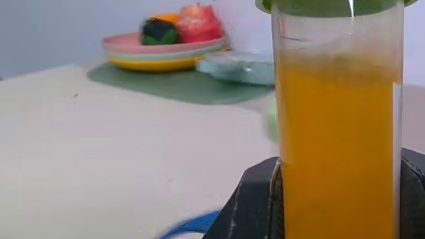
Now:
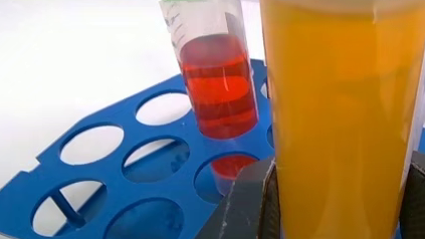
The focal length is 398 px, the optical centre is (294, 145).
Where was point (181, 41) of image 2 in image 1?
hidden
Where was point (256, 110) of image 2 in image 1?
out of view
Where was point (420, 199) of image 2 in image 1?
on the gripper
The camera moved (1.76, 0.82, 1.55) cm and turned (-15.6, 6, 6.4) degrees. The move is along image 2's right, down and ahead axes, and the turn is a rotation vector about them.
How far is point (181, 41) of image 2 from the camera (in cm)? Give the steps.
Match in image 1: hidden, so can't triangulate
Estimated depth: about 14.3 cm
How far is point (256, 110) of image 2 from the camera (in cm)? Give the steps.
Match in image 1: out of view, so can't triangulate
Estimated depth: about 17.4 cm
